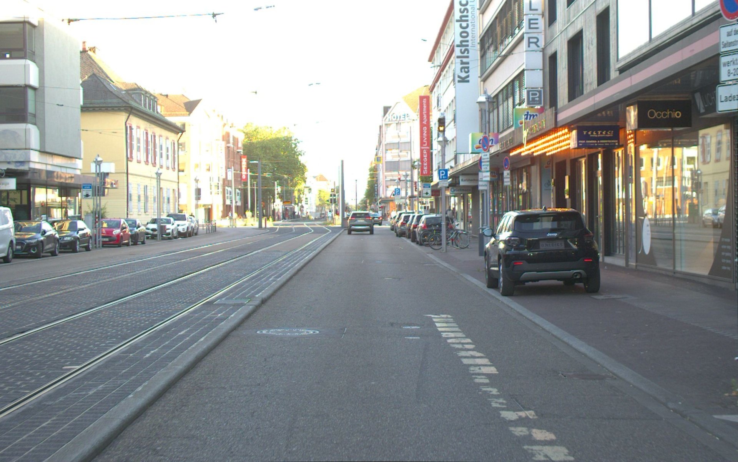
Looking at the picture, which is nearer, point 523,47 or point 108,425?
point 108,425

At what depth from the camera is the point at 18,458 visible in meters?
7.70

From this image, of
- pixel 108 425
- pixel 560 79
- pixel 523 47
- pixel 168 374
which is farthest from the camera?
pixel 523 47

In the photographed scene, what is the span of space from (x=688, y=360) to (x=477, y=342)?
296cm

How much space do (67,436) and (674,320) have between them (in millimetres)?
11598

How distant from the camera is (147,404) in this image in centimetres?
983

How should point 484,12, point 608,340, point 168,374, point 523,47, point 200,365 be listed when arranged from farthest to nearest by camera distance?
point 484,12, point 523,47, point 608,340, point 200,365, point 168,374

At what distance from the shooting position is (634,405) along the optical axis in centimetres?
1063

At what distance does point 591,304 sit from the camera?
69.5 feet

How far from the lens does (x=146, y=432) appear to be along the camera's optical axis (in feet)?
29.6

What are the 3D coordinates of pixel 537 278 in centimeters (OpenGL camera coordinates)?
(300, -92, -2320)

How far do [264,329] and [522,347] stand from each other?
3.54 m

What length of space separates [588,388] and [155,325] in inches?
276

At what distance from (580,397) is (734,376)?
1762 millimetres

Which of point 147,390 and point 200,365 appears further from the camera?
point 200,365

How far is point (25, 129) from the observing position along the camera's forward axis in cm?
6669

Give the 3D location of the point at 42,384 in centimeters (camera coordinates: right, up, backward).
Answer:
(-273, -132, -1109)

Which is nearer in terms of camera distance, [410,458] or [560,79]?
[410,458]

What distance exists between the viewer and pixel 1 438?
8.47 meters

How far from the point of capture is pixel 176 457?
809 cm

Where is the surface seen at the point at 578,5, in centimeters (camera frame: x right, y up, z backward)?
(644, 666, -4001)

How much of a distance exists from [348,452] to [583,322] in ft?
33.7

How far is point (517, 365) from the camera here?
13.4 m
